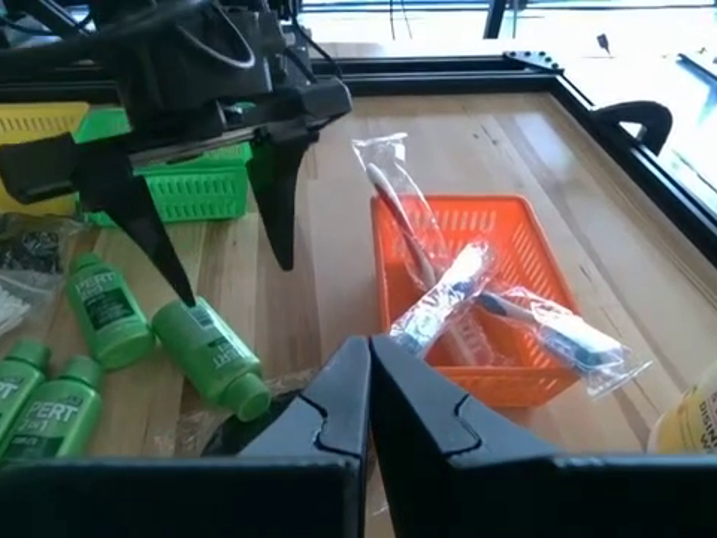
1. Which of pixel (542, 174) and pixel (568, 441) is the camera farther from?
pixel (542, 174)
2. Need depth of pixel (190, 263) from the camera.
approx. 36.5 centimeters
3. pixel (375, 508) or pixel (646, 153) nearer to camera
pixel (375, 508)
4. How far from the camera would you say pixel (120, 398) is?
approx. 27.8 centimeters
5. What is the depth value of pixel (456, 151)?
approx. 50.6 centimeters
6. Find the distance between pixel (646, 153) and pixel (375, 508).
approx. 43.7 centimeters
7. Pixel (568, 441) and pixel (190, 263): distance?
approx. 28.2 centimeters
